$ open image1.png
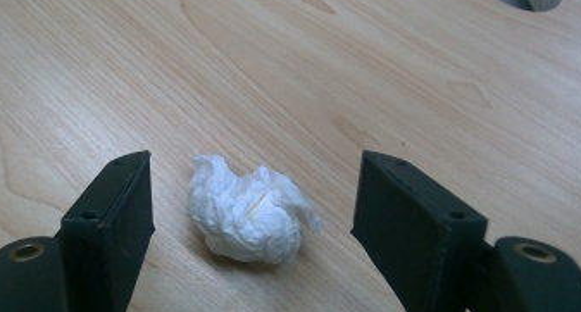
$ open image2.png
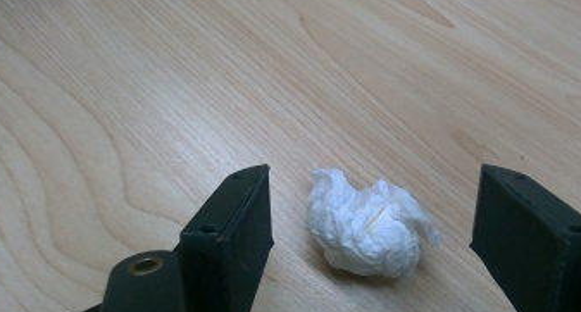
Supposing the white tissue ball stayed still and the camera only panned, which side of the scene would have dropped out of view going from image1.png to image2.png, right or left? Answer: right
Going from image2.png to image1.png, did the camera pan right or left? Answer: right
